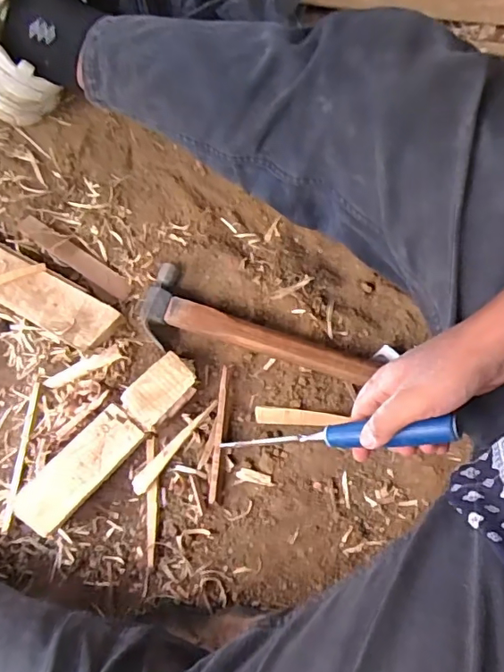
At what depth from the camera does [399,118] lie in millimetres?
400

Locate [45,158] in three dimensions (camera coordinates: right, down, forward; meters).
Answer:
(-0.258, -0.222, 0.653)

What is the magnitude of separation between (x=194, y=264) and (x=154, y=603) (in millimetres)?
351

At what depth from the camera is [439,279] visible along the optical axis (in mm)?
423

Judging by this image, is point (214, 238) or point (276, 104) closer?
point (276, 104)

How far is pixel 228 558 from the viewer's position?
1.638 feet

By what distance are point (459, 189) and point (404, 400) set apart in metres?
0.162

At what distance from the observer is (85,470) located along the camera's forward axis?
1.710 ft

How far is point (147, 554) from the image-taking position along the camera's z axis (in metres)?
0.511

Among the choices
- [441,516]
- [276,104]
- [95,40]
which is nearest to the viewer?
[441,516]

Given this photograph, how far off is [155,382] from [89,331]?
0.321 ft

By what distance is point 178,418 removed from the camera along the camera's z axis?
0.545 meters

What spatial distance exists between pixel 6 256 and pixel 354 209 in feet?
1.270

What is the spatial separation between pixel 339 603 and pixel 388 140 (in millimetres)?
349

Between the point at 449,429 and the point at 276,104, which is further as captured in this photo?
the point at 276,104

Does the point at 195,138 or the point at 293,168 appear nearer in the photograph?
the point at 293,168

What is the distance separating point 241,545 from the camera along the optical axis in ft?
1.646

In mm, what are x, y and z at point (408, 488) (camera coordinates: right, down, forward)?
(152, 148, 508)

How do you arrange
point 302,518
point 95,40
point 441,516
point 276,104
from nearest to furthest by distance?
1. point 441,516
2. point 276,104
3. point 302,518
4. point 95,40

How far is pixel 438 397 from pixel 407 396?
0.021 m

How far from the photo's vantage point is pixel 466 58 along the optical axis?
15.22 inches

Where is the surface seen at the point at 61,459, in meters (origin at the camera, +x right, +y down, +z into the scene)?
(-0.190, 0.124, 0.522)

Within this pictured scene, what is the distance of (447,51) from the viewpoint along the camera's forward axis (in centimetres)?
39.0
